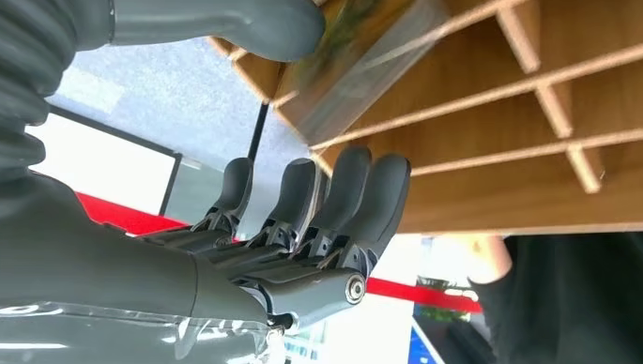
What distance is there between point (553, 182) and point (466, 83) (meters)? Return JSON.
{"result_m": 0.055}
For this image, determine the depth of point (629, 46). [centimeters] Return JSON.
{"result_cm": 9.4}
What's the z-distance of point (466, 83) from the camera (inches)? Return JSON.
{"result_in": 4.9}
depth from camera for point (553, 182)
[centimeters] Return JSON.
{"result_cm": 14.8}
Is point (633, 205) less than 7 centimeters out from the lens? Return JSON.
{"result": false}
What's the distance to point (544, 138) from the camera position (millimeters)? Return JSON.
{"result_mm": 126}
